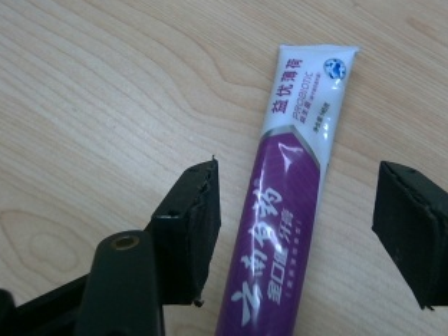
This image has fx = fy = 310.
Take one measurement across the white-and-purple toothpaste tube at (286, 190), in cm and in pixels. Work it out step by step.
Real size ≈ 3.4 cm
Opposite edges: (250, 183), (319, 198)
Apparent size = sqrt((319 - 250)^2 + (198 - 183)^2) = 71 px
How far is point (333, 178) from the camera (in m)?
0.165
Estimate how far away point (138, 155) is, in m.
0.161
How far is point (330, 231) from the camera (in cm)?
15.6
